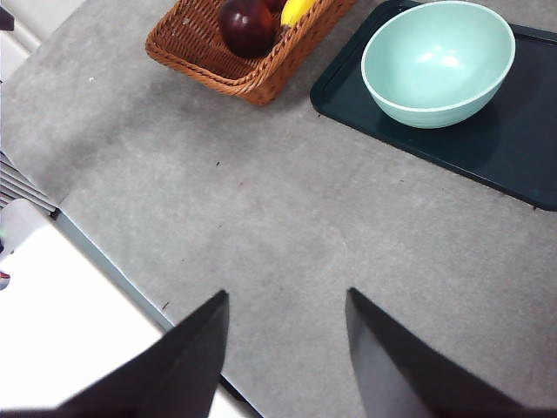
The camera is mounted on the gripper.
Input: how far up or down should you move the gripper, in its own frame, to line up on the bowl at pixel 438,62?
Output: 7 centimeters up
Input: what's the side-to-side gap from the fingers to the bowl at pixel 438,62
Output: 15 centimeters right
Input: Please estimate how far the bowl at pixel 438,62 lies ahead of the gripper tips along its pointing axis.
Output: 30 centimeters
